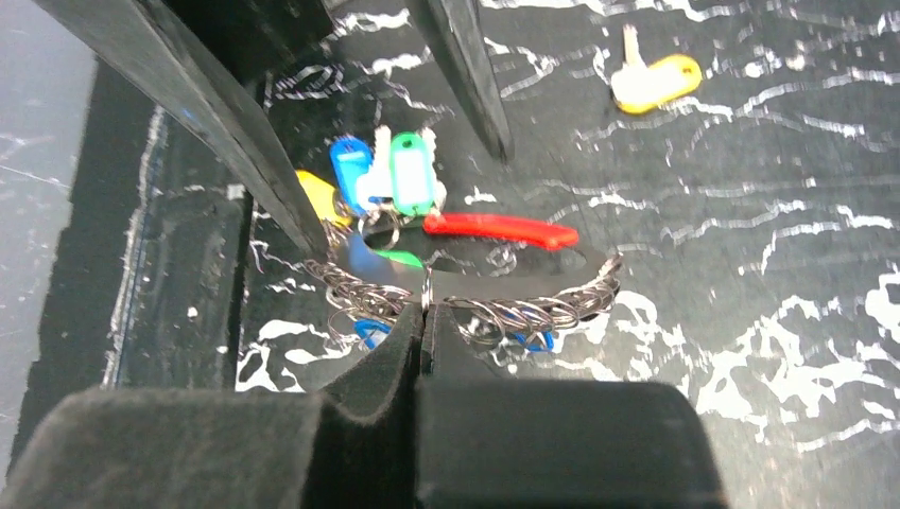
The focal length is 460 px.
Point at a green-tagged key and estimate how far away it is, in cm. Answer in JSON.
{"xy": [411, 154], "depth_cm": 24.5}
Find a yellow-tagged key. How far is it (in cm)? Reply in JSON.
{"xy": [647, 85], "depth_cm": 24.8}
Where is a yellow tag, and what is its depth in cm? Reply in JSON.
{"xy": [319, 190], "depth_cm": 26.1}
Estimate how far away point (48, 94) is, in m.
0.31
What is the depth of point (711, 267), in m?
0.22
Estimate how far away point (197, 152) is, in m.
0.29
